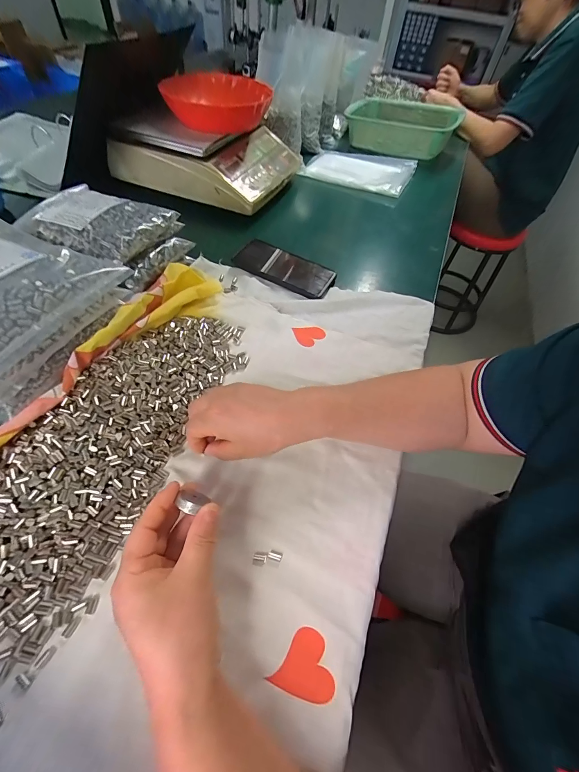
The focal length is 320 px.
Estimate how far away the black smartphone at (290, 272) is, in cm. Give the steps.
Edge pixels: (239, 251), (329, 289)
True size across the line of sight ~ 16.1 cm
Apparent size = sqrt((329 - 239)**2 + (289 - 251)**2) = 98 px
Distance from the camera = focal length * true size / apparent size = 320 * 16.1 / 98 = 52.6 cm
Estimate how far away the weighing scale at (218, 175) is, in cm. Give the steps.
Edge pixels: (110, 174), (301, 159)
True size across the line of sight ~ 41.8 cm
Apparent size = sqrt((301 - 110)**2 + (174 - 159)**2) = 192 px
Distance from the camera = focal length * true size / apparent size = 320 * 41.8 / 192 = 69.7 cm
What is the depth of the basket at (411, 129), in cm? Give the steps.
Edge pixels: (344, 112), (458, 127)
True size across the line of sight ~ 32.8 cm
Apparent size = sqrt((458 - 344)**2 + (127 - 112)**2) = 115 px
Distance from the camera = focal length * true size / apparent size = 320 * 32.8 / 115 = 91.3 cm
